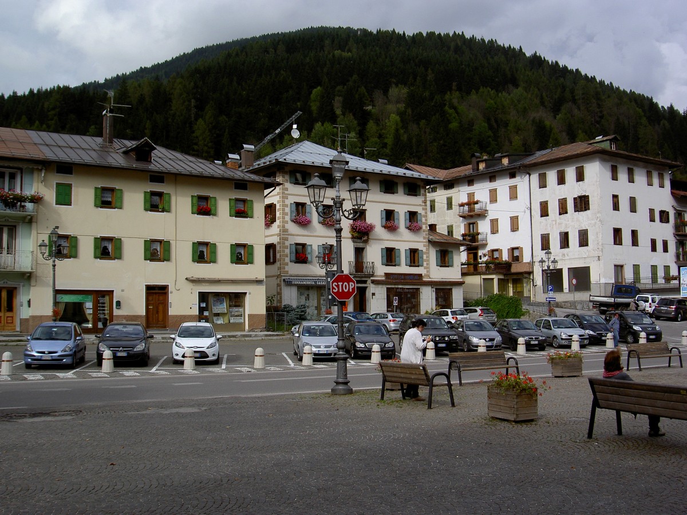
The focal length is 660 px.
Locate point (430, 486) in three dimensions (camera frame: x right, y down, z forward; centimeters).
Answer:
(94, 245, 712)

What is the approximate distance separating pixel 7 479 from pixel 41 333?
17.8 metres

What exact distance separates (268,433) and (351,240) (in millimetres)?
41673

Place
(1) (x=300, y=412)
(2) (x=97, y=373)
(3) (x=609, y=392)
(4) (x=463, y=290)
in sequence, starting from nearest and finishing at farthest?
(3) (x=609, y=392)
(1) (x=300, y=412)
(2) (x=97, y=373)
(4) (x=463, y=290)

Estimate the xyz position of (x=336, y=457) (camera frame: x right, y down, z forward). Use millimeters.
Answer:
(-85, 2574, 8547)

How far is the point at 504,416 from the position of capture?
10891 millimetres

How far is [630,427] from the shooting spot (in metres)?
10.4

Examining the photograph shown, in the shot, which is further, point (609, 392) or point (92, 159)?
point (92, 159)

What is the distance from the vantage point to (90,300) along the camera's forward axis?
125 ft

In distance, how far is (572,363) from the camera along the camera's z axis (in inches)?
715

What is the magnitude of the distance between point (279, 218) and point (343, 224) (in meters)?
5.77

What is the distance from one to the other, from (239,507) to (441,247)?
50938 mm

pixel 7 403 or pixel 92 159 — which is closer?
pixel 7 403

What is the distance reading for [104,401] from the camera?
15.0m

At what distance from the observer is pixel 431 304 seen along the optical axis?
54.4 m

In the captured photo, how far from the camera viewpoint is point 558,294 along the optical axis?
2432 inches

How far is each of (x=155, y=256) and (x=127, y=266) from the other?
179cm

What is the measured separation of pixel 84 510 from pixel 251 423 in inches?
201

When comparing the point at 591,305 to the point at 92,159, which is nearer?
the point at 92,159

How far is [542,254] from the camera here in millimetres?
64438

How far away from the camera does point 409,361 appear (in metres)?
14.2

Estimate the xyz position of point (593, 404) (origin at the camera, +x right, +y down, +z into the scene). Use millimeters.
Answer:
(3491, 2059, 9281)

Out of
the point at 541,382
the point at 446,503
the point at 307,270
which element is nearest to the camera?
the point at 446,503
